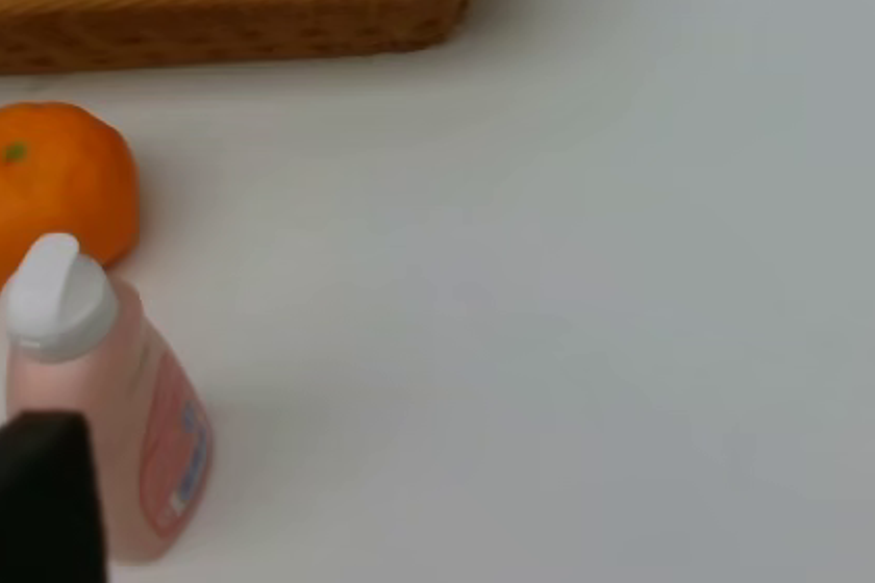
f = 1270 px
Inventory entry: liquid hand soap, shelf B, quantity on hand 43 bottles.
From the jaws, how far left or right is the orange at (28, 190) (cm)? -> Left by 17.1 cm.
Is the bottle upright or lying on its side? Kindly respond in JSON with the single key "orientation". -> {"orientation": "upright"}
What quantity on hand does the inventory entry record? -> 43 bottles
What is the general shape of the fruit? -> The fruit is roughly round.
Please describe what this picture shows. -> The picture shows a pink bottle with a white cap beside an orange fruit on a pale surface, with the edge of a brown object at the top and a black object at the lower left.
